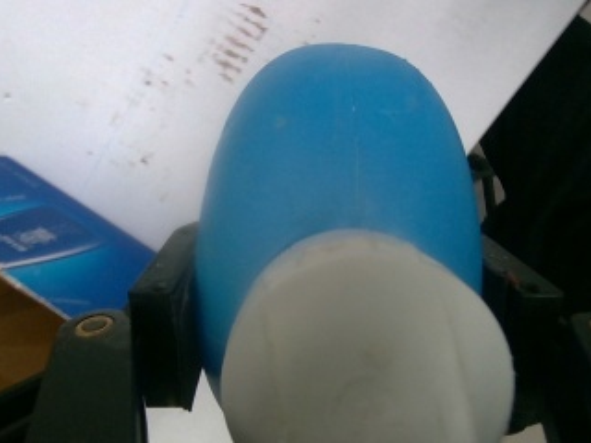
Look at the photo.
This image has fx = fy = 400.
Taking depth into account, the bottle at (335, 185) and the surface at (37, 290) are 265 mm apart.
The camera is separated from the bottle at (335, 185) by 69 mm.
Between the surface at (204, 74) and the surface at (154, 373), the more distant from the lens is the surface at (204, 74).
